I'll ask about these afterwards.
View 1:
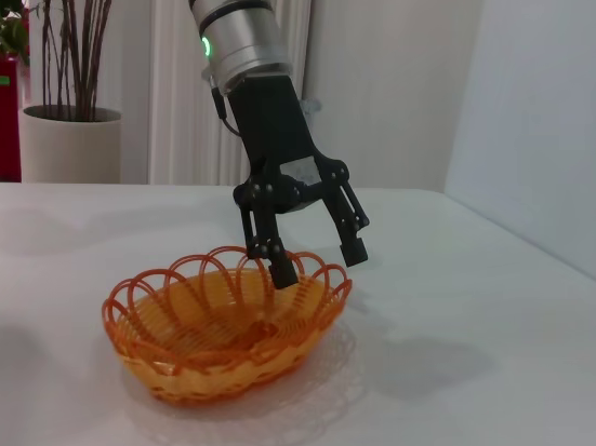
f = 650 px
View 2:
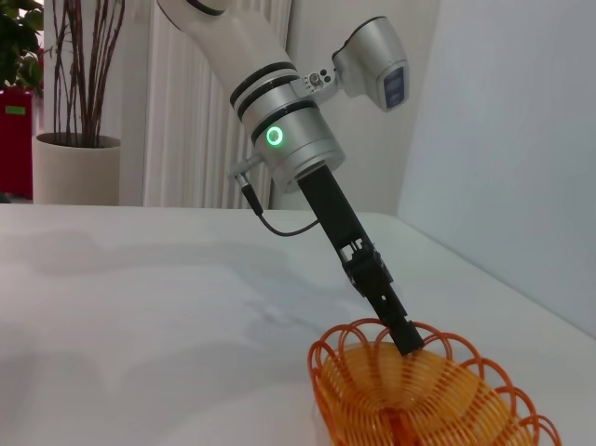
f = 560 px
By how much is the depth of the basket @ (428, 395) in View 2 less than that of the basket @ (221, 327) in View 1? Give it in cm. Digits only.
7.0
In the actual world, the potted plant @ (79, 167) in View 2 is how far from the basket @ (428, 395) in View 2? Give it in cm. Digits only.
189.8
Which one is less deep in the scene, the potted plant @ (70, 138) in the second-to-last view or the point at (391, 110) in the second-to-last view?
point at (391, 110) in the second-to-last view
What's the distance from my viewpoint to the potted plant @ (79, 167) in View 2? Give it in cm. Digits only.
202.0
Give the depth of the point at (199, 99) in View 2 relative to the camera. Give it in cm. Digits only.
176.0
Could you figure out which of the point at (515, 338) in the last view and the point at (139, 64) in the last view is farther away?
point at (139, 64) in the last view
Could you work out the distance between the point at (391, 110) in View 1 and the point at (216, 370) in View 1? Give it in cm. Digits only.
109.0
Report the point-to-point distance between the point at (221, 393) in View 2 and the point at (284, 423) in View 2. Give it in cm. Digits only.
4.8
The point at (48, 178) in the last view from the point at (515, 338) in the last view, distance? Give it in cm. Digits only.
191.0
